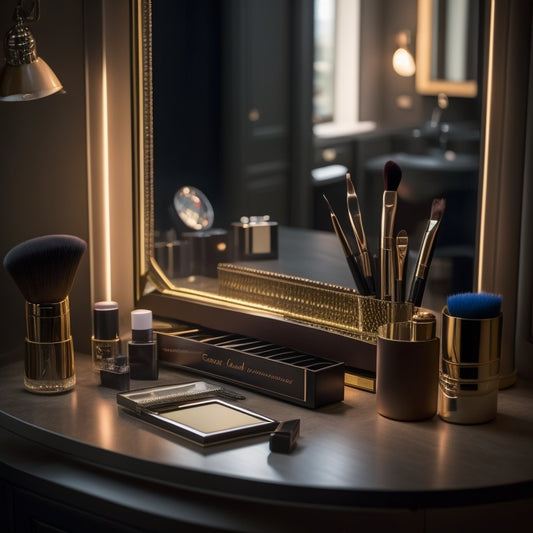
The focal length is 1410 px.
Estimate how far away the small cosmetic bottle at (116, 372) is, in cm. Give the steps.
Edge pixels: (118, 354), (118, 391)
Physical size parallel to the image plane ~ 3.0 cm
Size in pixels = 391 - 354 = 37 px
Distance = focal length * physical size / size in pixels = 1410 * 3.0 / 37 = 114.3 cm
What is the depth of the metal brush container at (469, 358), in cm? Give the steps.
Edge pixels: (472, 319), (466, 425)
Physical size parallel to the image plane ~ 7.8 cm
Size in pixels = sqrt((472 - 466)**2 + (425 - 319)**2) = 106 px
Distance = focal length * physical size / size in pixels = 1410 * 7.8 / 106 = 103.8 cm
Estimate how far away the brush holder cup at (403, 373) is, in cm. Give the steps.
Edge pixels: (408, 320), (407, 421)
Physical size parallel to the image plane ~ 7.6 cm
Size in pixels = sqrt((408 - 407)**2 + (421 - 320)**2) = 101 px
Distance = focal length * physical size / size in pixels = 1410 * 7.6 / 101 = 106.1 cm
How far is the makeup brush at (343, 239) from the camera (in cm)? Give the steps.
Edge pixels: (325, 195), (364, 295)
Physical size parallel to the image plane ~ 8.7 cm
Size in pixels = sqrt((364 - 325)**2 + (295 - 195)**2) = 107 px
Distance = focal length * physical size / size in pixels = 1410 * 8.7 / 107 = 114.6 cm
